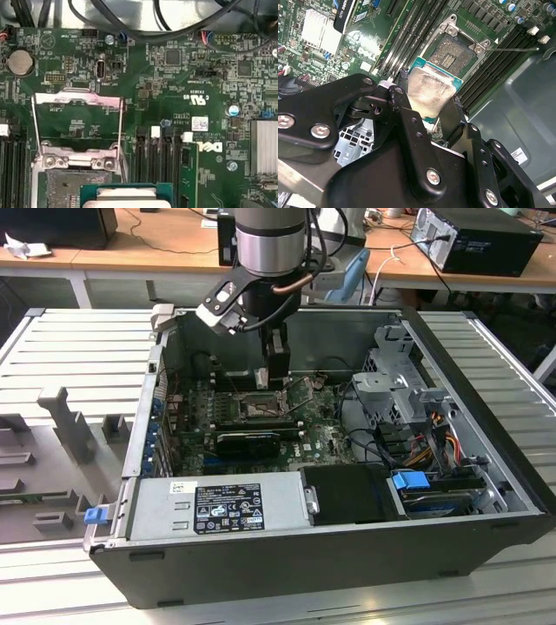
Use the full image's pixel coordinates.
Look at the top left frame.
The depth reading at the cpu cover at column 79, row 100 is 25.9 centimeters.
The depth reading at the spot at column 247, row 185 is 26.5 centimeters.
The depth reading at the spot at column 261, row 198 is 26.5 centimeters.
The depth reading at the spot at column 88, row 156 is 24.8 centimeters.
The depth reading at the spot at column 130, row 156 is 25.8 centimeters.
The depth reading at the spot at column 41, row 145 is 25.3 centimeters.
